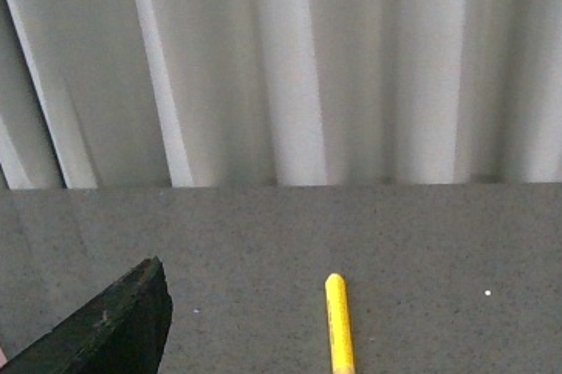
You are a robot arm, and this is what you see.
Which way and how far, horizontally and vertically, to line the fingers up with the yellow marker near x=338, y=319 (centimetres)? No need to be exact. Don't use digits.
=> Three centimetres left and twenty-nine centimetres down.
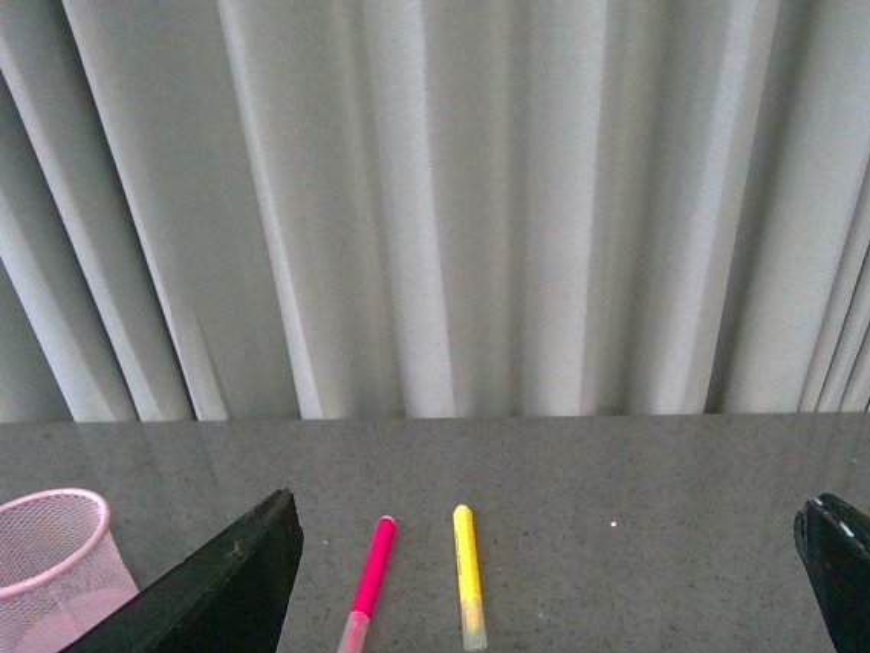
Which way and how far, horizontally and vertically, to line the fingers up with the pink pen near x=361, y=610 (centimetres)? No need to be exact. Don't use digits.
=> Ten centimetres left and twenty-nine centimetres down.
